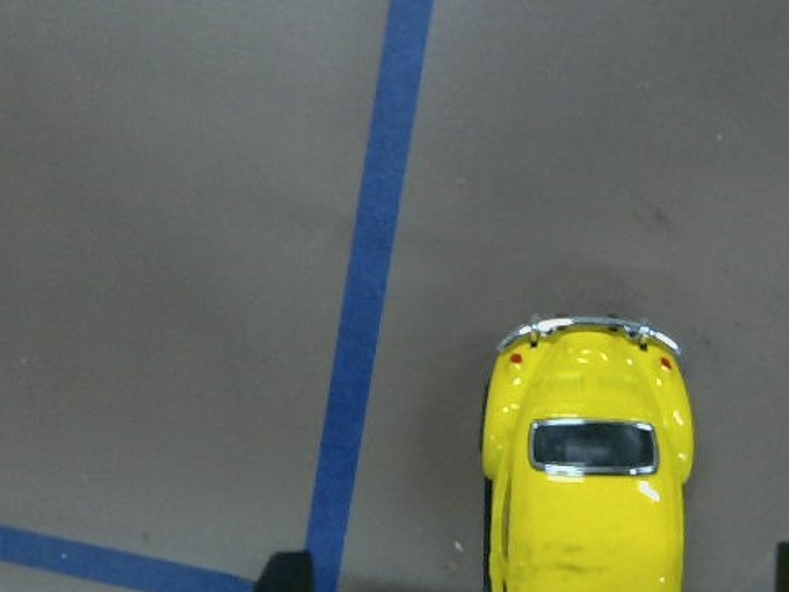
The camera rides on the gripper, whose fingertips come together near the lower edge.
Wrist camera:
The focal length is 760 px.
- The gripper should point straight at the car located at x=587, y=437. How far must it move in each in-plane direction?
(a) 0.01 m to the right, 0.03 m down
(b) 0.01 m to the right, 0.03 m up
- (b)
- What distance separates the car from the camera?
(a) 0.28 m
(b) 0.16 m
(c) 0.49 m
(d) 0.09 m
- (b)
